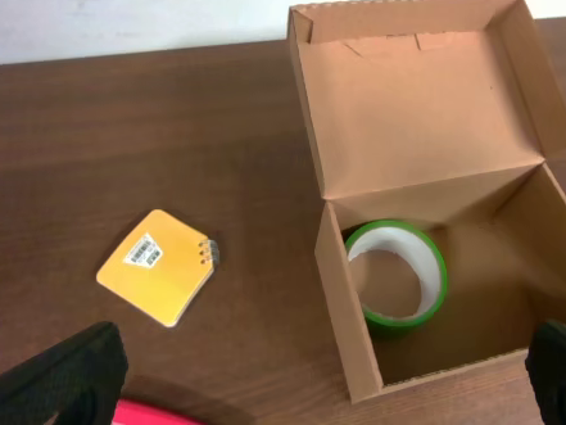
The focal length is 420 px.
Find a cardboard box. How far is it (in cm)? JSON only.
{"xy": [440, 122], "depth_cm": 34.2}
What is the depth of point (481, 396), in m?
0.344
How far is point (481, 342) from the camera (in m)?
0.365
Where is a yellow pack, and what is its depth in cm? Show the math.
Pixel: (155, 271)
Edges: (132, 303), (188, 226)
Apparent size = √((188 − 132)² + (303 − 226)²) = 95 px
True size ≈ 7.8 cm
Depth = focal length × true size / apparent size = 420 × 7.8 / 95 = 34.5 cm
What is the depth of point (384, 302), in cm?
37.5
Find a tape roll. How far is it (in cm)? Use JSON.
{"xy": [392, 236], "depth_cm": 37.2}
